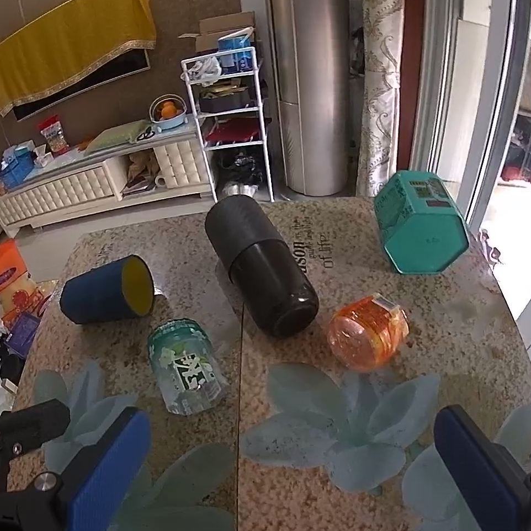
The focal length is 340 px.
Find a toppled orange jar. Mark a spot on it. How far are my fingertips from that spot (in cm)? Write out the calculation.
Where the fingertips would meet: pixel (297, 404), depth ≈ 12.9 cm
Toppled orange jar: pixel (366, 330), depth ≈ 29.0 cm
Ahead = object depth − fingertip depth = 29.0 − 12.9 = 16.1 cm
Right of the fingertips ≈ 6.2 cm
Down from the fingertips ≈ -1.9 cm
Straight-line distance = √(ahead² + right² + down²) = √(16.1² + 6.2² + (-1.9)²) = 17.4 cm
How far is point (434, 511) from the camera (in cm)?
24.5
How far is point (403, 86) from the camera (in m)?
1.195
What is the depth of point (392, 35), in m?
0.950
